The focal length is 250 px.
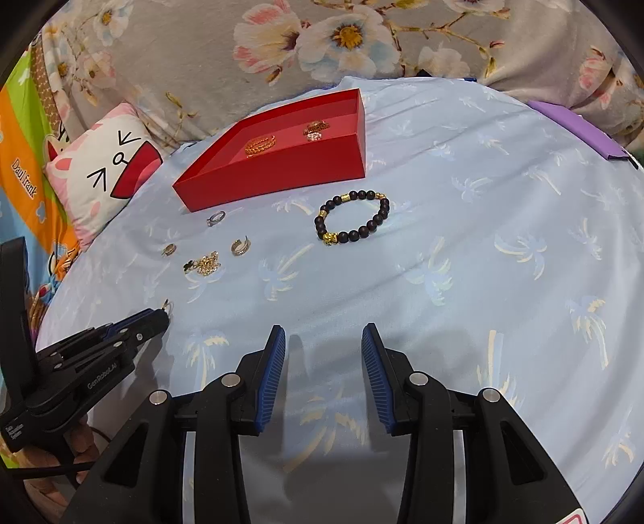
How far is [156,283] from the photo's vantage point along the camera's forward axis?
0.225 metres

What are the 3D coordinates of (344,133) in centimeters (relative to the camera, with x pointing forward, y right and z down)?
(33.2, 3.2, -20.6)

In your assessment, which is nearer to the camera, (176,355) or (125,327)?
(125,327)

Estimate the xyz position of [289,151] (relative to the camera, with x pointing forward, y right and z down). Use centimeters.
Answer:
(22.3, -3.4, -11.7)

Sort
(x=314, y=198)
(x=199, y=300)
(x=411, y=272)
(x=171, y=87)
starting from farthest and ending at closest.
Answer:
(x=171, y=87)
(x=314, y=198)
(x=199, y=300)
(x=411, y=272)

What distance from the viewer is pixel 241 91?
487mm

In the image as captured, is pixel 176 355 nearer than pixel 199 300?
Yes

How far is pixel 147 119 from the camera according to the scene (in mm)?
523

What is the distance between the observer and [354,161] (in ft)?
0.736

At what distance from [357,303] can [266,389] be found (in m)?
0.083

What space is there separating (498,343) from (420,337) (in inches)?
1.81

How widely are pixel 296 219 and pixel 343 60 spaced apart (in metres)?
0.475

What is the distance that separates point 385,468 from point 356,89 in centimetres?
47.6

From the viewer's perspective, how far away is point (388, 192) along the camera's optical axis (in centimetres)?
21.3

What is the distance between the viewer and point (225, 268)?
0.205 m

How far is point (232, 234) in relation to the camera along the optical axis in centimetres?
23.8

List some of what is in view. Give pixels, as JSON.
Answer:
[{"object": "bracelet", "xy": [353, 221]}]

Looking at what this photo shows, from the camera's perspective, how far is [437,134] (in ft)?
0.894
